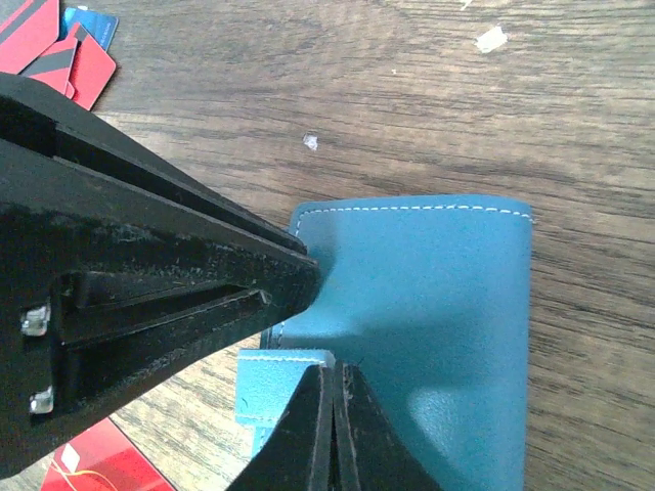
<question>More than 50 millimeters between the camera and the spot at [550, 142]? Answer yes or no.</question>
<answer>Yes</answer>
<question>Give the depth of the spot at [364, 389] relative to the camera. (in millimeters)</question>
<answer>Roughly 78 millimeters</answer>
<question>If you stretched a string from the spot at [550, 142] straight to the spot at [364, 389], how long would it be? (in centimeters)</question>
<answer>Roughly 8.1 centimeters</answer>
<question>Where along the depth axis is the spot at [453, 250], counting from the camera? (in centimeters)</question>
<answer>Roughly 9.1 centimeters</answer>
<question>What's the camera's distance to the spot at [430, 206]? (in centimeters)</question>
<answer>Roughly 9.5 centimeters</answer>
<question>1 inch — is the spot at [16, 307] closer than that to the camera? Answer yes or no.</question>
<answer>No</answer>
